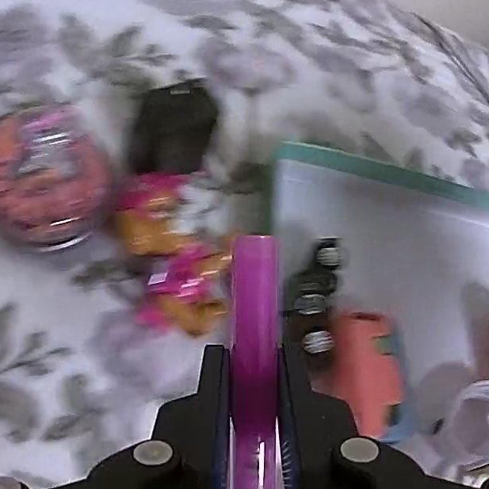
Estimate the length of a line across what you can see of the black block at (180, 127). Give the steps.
True size ≈ 4.3 cm
Endpoints: (131, 127), (217, 127)
Size in the image = 217 - 131 = 86 px
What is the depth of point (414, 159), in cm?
33.0
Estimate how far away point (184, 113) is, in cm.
22.4
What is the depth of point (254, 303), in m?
0.12
